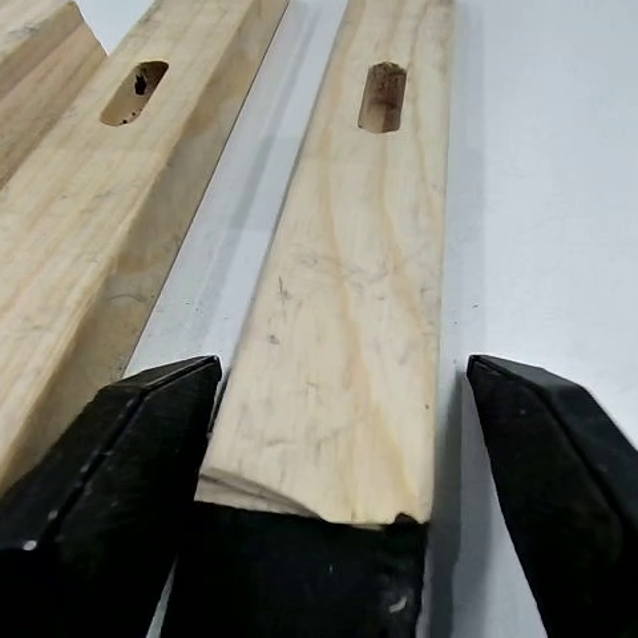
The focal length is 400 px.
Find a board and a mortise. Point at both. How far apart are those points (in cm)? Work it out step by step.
Board: pixel (40, 299), depth ≈ 8.9 cm
Mortise: pixel (132, 96), depth ≈ 13.1 cm
Gap across the image ≈ 7.0 cm
Depth gap = 13.1 − 8.9 = 4.2 cm
Distance = √(gap across the image² + depth gap²) = √(7.0² + 4.2²) = 8.2 cm
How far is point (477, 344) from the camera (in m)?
0.109
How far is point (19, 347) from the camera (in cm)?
8.3
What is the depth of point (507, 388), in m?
0.081
